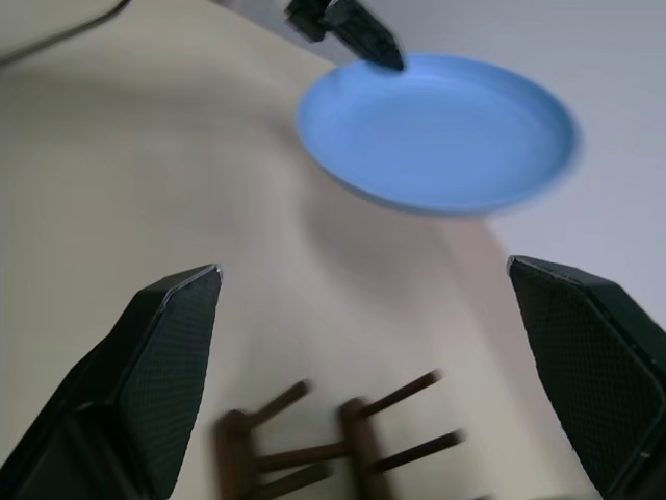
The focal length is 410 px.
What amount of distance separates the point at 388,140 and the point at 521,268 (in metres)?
0.24

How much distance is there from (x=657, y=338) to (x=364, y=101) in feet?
1.03

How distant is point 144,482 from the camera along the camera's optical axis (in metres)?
0.06

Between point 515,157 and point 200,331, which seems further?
point 515,157

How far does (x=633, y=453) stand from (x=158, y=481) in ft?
0.24

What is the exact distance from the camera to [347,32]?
1.073 feet

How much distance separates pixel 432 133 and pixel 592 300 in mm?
264

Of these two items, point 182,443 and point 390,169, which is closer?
point 182,443

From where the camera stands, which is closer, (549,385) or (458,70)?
(549,385)

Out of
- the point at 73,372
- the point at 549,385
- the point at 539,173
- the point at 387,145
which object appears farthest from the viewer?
the point at 387,145

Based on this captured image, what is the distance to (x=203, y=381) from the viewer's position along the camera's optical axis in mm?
89

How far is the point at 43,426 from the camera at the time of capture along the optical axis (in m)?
0.06

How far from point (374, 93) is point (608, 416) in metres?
0.33

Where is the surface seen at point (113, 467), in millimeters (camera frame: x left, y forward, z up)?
(32, 60, -32)

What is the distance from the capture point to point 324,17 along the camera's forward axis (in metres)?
0.31

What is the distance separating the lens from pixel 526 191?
9.19 inches

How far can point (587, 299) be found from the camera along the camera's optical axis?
0.07m

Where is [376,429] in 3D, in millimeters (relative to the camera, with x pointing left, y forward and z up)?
(-37, 315, -139)

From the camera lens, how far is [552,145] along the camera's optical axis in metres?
0.26

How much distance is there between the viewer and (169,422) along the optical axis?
71mm

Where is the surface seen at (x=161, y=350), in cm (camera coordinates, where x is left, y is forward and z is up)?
(2.8, 6.8, -1.7)

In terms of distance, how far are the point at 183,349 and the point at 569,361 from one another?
73mm

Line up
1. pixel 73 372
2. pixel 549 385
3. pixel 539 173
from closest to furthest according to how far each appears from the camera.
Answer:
pixel 73 372 < pixel 549 385 < pixel 539 173
